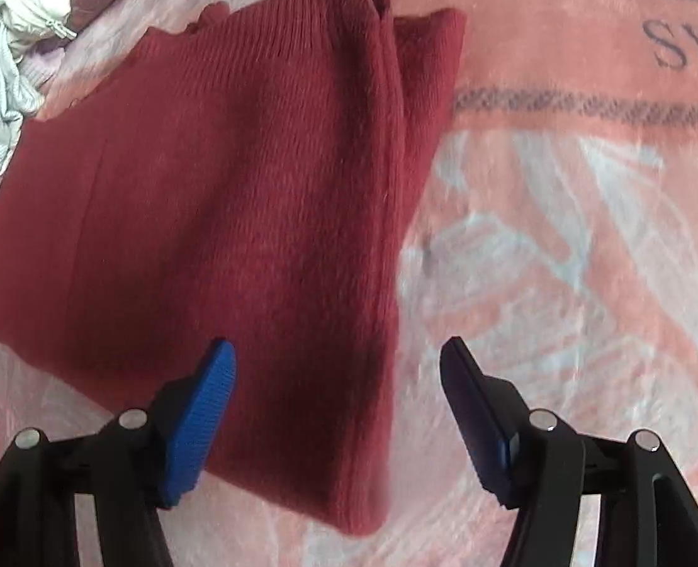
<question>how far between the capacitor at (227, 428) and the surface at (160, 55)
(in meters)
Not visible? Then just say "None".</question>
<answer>None</answer>
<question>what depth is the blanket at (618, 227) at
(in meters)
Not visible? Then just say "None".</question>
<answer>0.135 m.</answer>
